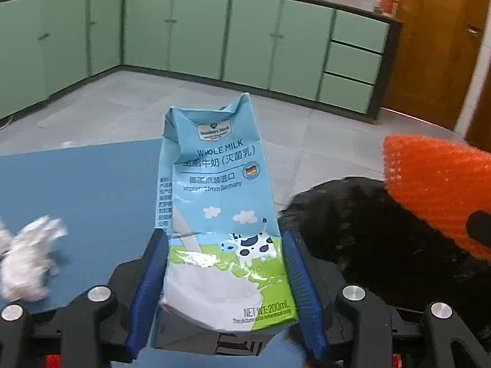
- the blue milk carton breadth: 5.2 centimetres.
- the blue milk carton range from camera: 12.6 centimetres.
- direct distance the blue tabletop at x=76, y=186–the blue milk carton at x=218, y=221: 31.5 centimetres.
